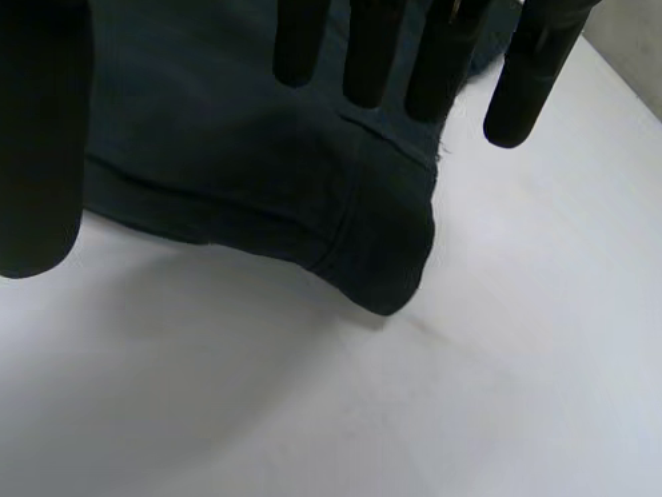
> the depth at the point at (x=605, y=124) (inches)? Reply in plain English.
Looking through the camera, the point at (x=605, y=124) is about 19.1 inches away.
> Is the distance from the camera to the point at (x=558, y=275) greater than the distance to the point at (x=487, y=307)?
Yep
> What is the depth value of the point at (x=557, y=370) (inches)? Reply in plain English.
In camera coordinates, the point at (x=557, y=370) has a depth of 10.1 inches.
> camera to the point at (x=351, y=303) distance pls
Measure in inches. Reply in plain English.
The distance between the lens and the point at (x=351, y=303) is 8.4 inches.
> Distance of the point at (x=327, y=400) from the lens (inches)? Reply in plain English.
In this image, the depth of the point at (x=327, y=400) is roughly 7.3 inches.
